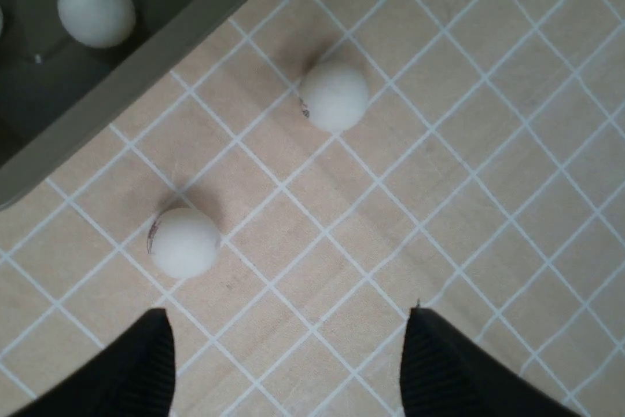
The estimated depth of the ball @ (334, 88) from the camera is 11 inches.
